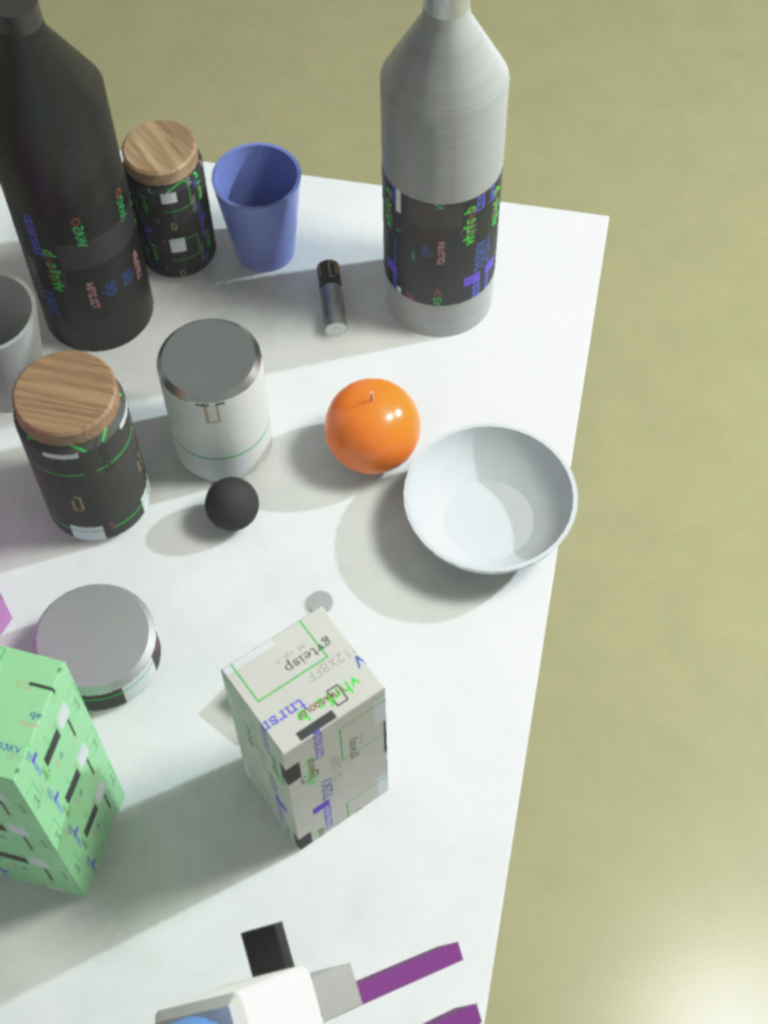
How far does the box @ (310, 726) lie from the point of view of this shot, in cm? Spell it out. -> eighty-seven centimetres
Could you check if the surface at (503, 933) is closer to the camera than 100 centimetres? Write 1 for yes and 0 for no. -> 0
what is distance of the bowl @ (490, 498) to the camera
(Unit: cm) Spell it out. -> one hundred fourteen centimetres
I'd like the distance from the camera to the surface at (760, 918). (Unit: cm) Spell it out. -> one hundred fifty-eight centimetres
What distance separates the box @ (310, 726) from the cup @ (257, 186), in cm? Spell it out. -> fifty-four centimetres
